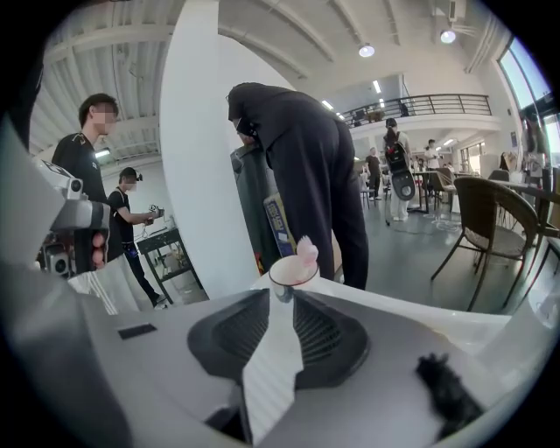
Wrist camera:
Judging by depth only, is the spot at (339, 182) nearer to the viewer than the cup at pixel (290, 274)? (yes/no)
no

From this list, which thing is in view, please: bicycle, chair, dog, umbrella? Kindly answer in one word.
Chair

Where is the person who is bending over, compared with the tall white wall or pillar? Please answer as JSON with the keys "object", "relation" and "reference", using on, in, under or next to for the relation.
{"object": "person bending over", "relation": "next to", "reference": "tall white wall or pillar"}

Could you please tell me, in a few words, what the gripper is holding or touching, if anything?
A small white cup-like object

